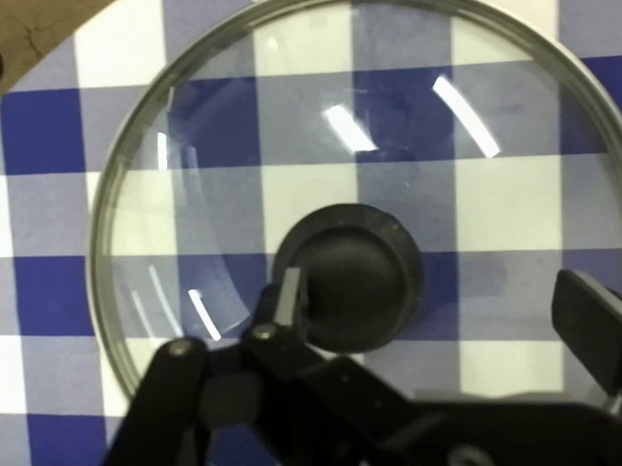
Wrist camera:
range to the surface at (64, 381)	10.3in
the surface at (64, 381)–the surface at (54, 313) distance	1.5in
viewer distance to the surface at (75, 144)	9.9in
